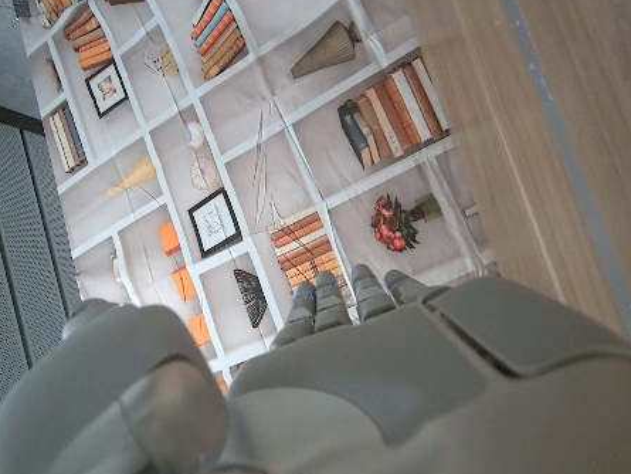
camera depth of point <342, 229> (centimetres) = 59.3
point <6, 320>/point <74, 108> farther from lens = point <6, 320>
point <133, 205> camera depth (centimetres) = 69.3
point <628, 101> distance to camera (centimetres) = 22.6
point <532, 268> depth from viewpoint (centimetres) = 43.8
point <58, 14> observed depth (centimetres) = 78.5
point <6, 320> → point <74, 108> length (centimetres) = 88.1
